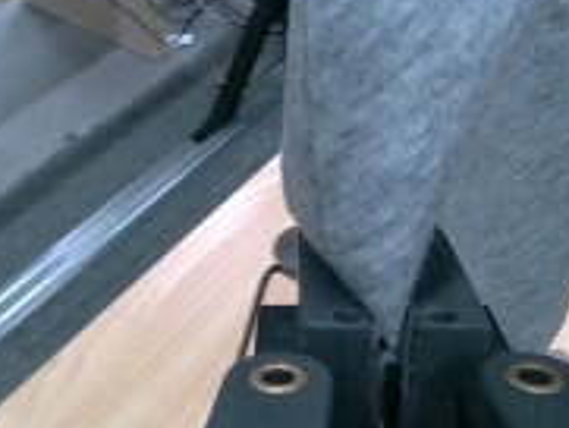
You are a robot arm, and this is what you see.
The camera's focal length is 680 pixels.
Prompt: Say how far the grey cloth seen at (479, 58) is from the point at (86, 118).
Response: That's roughly 159.0cm.

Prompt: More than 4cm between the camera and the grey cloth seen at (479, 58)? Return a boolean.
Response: true

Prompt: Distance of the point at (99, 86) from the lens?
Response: I'd say 167.0cm.

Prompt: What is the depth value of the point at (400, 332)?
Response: Estimated at 8.7cm.

